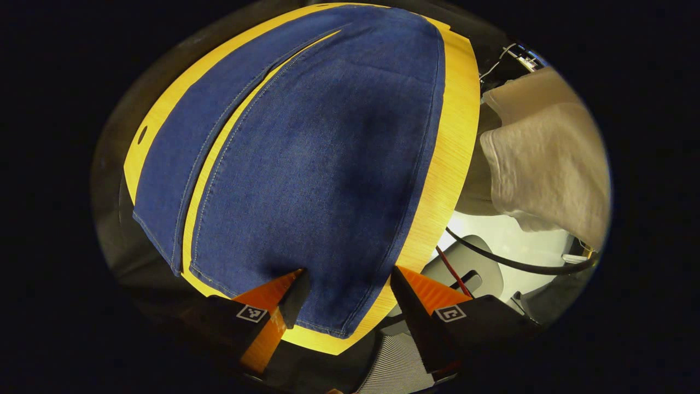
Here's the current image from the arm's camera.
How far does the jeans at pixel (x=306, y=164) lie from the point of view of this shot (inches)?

Around 5.3 inches.

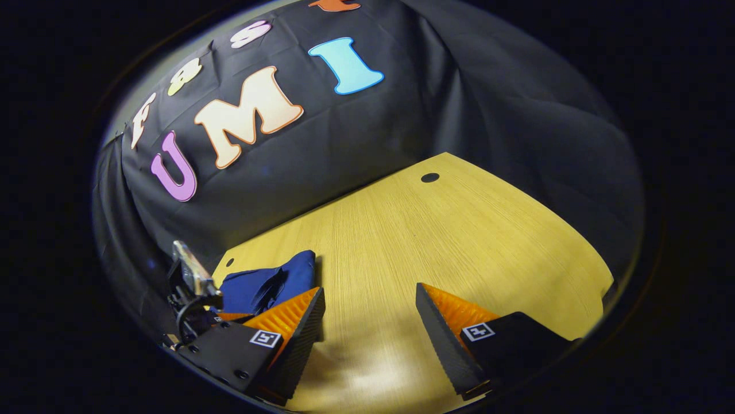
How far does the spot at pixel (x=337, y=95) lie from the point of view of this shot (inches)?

Around 18.9 inches.

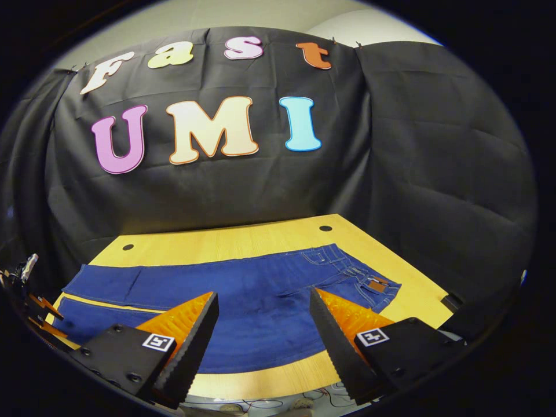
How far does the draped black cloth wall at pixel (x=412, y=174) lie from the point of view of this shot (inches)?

Around 28.6 inches.

